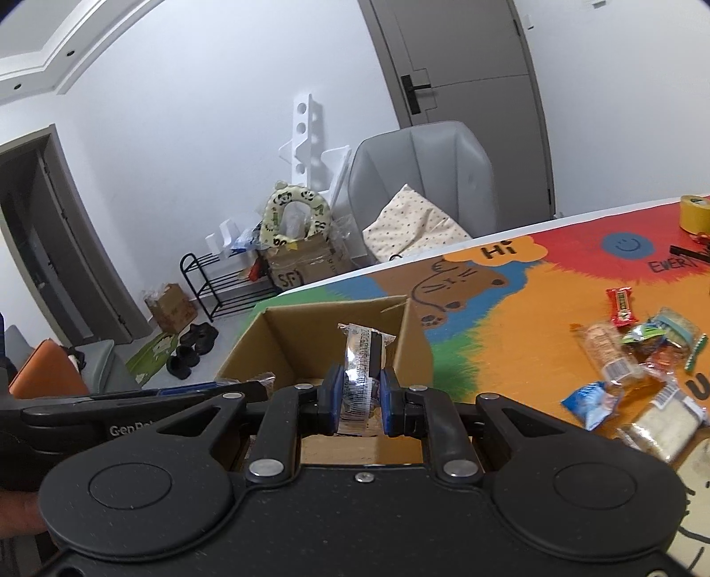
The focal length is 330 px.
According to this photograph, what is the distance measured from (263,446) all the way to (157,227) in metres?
2.52

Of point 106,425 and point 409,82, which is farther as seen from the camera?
point 409,82

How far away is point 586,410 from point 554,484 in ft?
0.69

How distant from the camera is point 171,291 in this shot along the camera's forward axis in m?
2.18

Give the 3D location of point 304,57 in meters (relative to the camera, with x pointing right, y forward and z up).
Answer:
(-0.326, 1.472, 1.298)

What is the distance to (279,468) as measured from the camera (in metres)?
0.06

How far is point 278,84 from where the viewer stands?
1.56 meters

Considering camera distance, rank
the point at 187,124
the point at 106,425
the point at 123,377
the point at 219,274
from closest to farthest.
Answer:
1. the point at 106,425
2. the point at 123,377
3. the point at 187,124
4. the point at 219,274

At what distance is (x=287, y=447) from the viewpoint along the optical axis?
0.210 ft

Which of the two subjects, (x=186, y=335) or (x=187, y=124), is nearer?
(x=187, y=124)

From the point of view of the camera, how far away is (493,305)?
1.262 ft

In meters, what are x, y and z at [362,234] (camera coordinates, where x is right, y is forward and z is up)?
(-0.005, 1.043, 0.188)

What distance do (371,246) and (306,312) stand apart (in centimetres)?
71.7

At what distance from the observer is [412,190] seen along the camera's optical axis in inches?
39.42

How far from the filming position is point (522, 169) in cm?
172.7

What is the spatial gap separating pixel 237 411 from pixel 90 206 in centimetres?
281.2

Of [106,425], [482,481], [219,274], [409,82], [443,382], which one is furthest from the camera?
[219,274]

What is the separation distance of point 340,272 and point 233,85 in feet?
4.25

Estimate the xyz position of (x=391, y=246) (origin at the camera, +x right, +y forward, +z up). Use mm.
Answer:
(82, 996, 142)

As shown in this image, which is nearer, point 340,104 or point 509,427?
point 509,427

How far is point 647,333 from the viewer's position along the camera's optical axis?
213 millimetres

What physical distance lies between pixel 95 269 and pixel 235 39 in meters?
2.00

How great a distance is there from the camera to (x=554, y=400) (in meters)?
0.25
